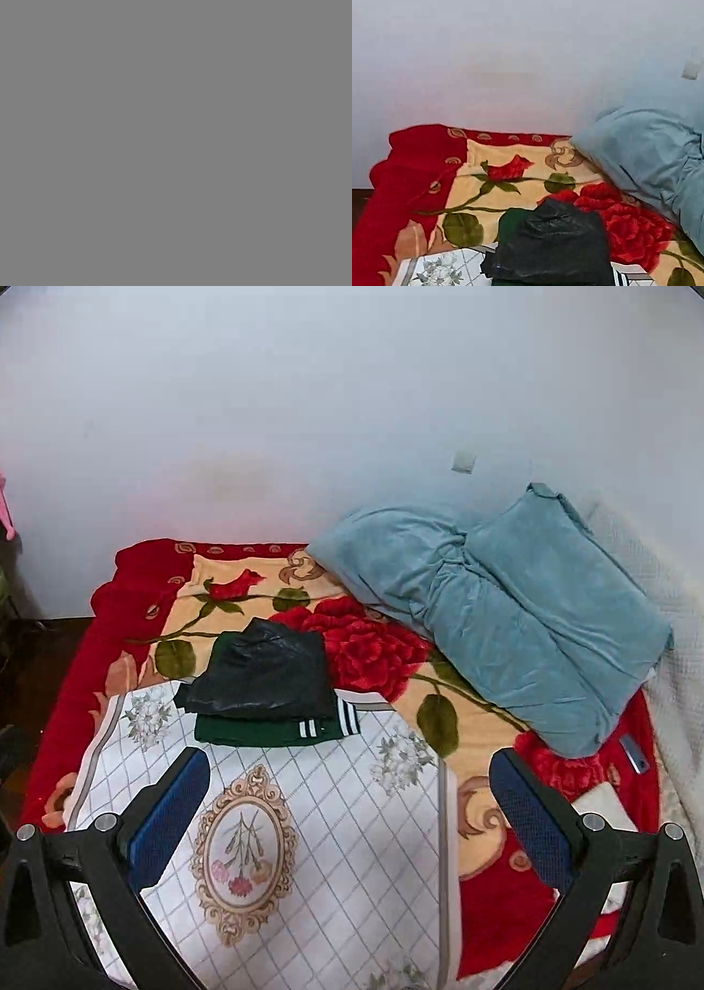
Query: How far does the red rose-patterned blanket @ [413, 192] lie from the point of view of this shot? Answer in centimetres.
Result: approximately 96.5 cm
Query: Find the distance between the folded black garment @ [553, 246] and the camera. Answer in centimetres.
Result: approximately 69.1 cm
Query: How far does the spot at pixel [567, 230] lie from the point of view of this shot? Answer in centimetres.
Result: approximately 72.0 cm
